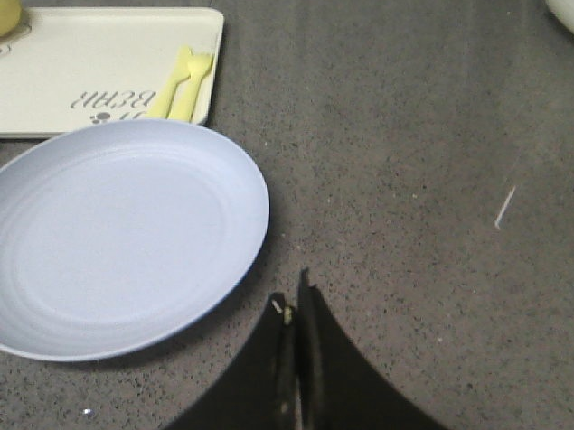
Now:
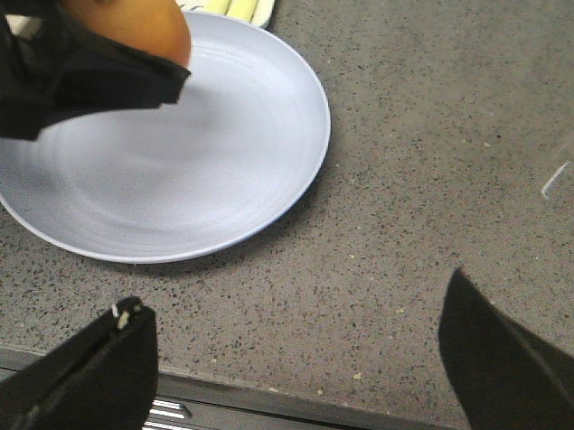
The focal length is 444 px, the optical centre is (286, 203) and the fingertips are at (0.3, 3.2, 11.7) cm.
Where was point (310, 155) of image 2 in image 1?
[254, 230]
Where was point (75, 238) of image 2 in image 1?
[36, 345]
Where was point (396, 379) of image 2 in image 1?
out of view
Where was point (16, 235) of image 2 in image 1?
out of view
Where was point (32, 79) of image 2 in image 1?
out of view
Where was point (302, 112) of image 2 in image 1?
[244, 192]
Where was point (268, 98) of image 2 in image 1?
[212, 184]
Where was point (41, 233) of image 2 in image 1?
[3, 345]
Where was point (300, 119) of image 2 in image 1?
[243, 199]
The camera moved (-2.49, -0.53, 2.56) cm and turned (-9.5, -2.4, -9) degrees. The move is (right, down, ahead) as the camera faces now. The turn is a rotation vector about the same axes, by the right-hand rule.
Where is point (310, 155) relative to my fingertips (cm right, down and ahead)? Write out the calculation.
In image 1: (254, 230)
Lens distortion: small
Corrected for the turn = (254, 230) rotated by (9.5, 2.4, 9) degrees = (274, 153)
Disparity in x = 274 − 310 = -36 px
Pixels from centre = 274 − 286 = -12 px
Depth = (focal length × move right − pixels from centre × move ahead) ÷ disparity = (444 × (-2.49) − (-12) × 2.56) ÷ (-36) = (-1105.56 − (-30.72)) ÷ (-36) = -1074.84 ÷ (-36) = 29.9 cm
Right of the camera = (x − centre x) × depth ÷ focal length = (310 − 286) × 29.9 ÷ 444 = 1.6 cm
Down from the camera = (y − centre y) × depth ÷ focal length = (155 − 203) × 29.9 ÷ 444 = -3.2 cm
Offset = (right, down, depth) − fingertips = (1.6, -3.2, 29.9) − (0.3, 3.2, 11.7) = (1.3, -6.4, 18.2) cm
Is that point where the fingertips would close? no
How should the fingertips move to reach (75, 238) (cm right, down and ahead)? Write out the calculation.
In image 1: (36, 345)
Lens distortion: small
Corrected for the turn = (36, 345) rotated by (9.5, 2.4, 9) degrees = (55, 229)
Disparity in x = 55 − 75 = -20 px
Pixels from centre = 55 − 286 = -231 px
Depth = (focal length × move right − pixels from centre × move ahead) ÷ disparity = (444 × (-2.49) − (-231) × 2.56) ÷ (-20) = (-1105.56 − (-591.36)) ÷ (-20) = -514.2 ÷ (-20) = 25.7 cm
Right of the camera = (x − centre x) × depth ÷ focal length = (75 − 286) × 25.7 ÷ 444 = -12.2 cm
Down from the camera = (y − centre y) × depth ÷ focal length = (238 − 203) × 25.7 ÷ 444 = 2.0 cm
Offset = (right, down, depth) − fingertips = (-12.2, 2.0, 25.7) − (0.3, 3.2, 11.7) = (-12.5, -1.2, 14.0) cm
Is that point where the fingertips would close? no
